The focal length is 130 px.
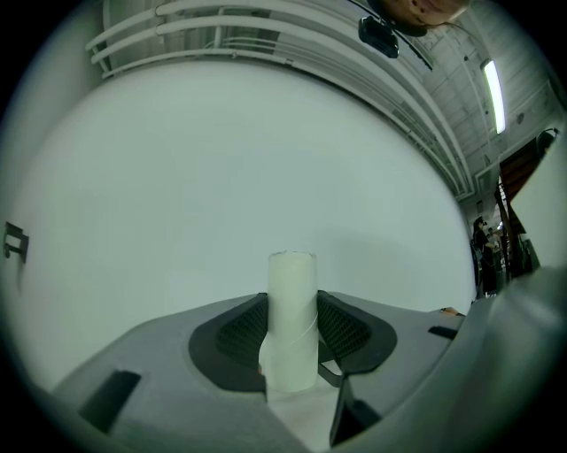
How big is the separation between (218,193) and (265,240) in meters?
0.119

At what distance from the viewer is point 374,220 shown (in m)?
0.309

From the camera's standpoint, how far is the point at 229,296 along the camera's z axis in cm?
17.8

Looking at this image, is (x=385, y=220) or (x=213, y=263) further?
(x=385, y=220)

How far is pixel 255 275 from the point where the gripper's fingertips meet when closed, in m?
0.107

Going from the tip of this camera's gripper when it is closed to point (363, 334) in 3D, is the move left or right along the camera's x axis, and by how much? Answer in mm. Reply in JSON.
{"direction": "right", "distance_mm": 34}

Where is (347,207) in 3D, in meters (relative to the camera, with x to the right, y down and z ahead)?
(0.145, -0.045, 0.294)

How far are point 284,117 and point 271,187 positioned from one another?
286mm

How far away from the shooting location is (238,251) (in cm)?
20.3

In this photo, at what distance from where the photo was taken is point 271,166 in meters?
0.269

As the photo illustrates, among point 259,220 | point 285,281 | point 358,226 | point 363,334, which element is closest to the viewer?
point 363,334

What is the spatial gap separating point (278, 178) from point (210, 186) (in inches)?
5.24

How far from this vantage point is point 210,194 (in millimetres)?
215

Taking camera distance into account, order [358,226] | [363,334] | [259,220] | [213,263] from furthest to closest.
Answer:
[358,226], [259,220], [213,263], [363,334]

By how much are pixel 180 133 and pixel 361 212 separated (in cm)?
48.5

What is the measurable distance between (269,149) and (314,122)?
0.248 meters

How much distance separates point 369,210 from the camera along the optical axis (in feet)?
1.036

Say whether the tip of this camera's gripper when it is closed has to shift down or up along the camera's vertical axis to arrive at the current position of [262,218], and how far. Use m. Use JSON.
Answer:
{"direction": "up", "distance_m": 0.069}

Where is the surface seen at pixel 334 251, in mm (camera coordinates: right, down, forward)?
(95, 49, 250)

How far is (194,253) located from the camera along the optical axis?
0.181 meters

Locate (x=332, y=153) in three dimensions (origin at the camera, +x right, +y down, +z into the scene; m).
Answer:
(0.135, -0.212, 0.346)

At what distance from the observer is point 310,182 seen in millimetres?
285

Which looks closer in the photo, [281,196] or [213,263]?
[213,263]

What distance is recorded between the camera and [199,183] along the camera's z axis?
8.43 inches

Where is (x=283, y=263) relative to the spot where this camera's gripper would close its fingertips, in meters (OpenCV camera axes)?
(-0.010, -0.024, -0.005)

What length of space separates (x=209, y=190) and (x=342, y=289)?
1.011 feet

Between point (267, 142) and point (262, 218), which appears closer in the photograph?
point (262, 218)
